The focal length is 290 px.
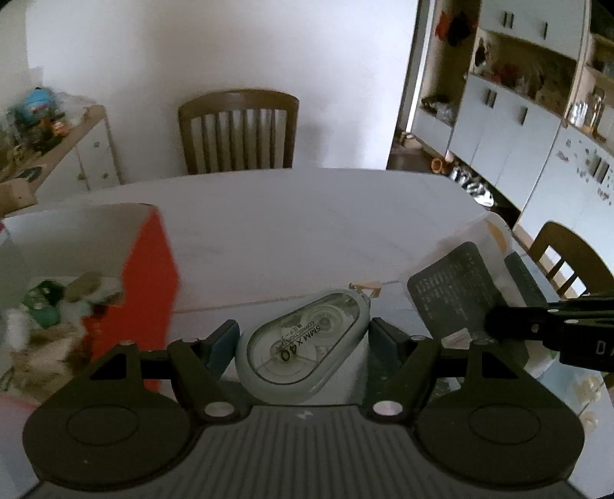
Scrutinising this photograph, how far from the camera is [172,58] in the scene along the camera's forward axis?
0.78m

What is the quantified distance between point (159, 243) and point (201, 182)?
254mm

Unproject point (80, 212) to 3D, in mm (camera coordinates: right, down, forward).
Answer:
(-244, -47, 241)

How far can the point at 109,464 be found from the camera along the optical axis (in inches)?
1.34

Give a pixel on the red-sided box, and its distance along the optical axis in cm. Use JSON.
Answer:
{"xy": [149, 265], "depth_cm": 23.2}

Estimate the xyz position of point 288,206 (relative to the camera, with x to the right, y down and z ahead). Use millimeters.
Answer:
(-24, -76, 442)

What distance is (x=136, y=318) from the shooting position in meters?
0.20

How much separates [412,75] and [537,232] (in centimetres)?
195.4

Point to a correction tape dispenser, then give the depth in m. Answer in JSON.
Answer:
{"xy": [302, 342], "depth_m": 0.134}

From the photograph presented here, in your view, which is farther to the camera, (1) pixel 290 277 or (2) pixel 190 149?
(2) pixel 190 149

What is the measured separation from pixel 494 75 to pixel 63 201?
9.281ft

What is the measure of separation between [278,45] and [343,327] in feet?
3.58

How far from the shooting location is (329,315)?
14.7cm

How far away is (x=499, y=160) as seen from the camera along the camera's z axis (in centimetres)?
175.2

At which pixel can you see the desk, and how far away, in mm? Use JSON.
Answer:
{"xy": [287, 215], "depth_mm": 424}

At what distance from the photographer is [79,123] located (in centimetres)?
71.4

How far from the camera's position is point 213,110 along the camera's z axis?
899 mm

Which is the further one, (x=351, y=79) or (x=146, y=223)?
(x=351, y=79)

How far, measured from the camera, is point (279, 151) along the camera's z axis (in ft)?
3.61
